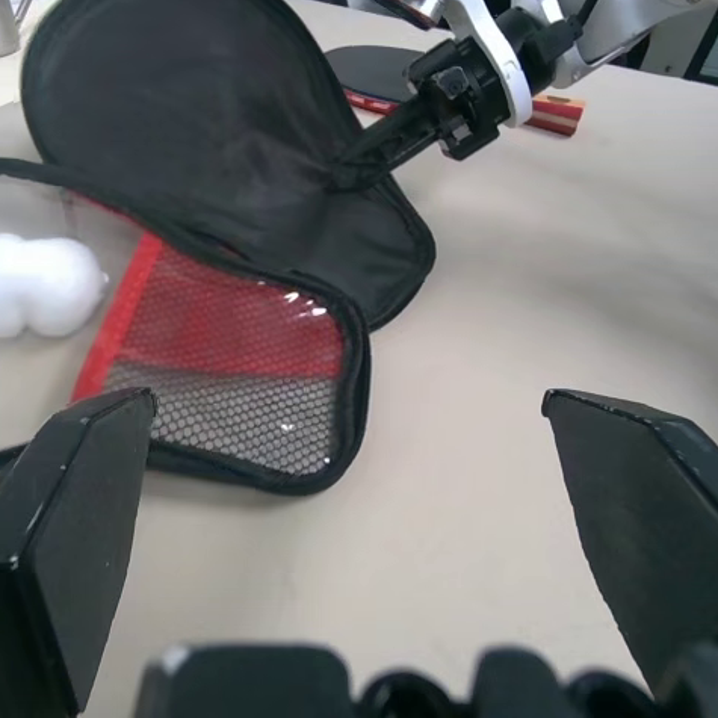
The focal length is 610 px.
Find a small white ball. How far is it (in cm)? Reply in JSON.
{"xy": [12, 283], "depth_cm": 26.1}
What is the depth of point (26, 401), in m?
0.254
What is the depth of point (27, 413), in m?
0.249
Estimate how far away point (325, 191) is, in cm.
36.7
